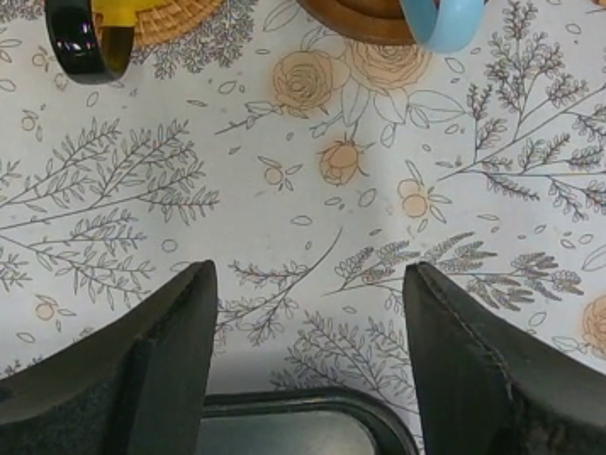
Q: Camera distance of point (31, 97)? [centimetres]
A: 29.1cm
Q: The floral tablecloth at (19, 223) and point (359, 192): distance? [centimetres]
A: 15.0cm
Q: Need depth of point (19, 167) from the camera. [centimetres]
A: 29.2cm
Q: Would you say the floral tablecloth at (19, 223) or point (192, 438) is farther from the camera?
A: the floral tablecloth at (19, 223)
Q: between point (472, 435) and point (301, 250) which is further from camera
A: point (301, 250)
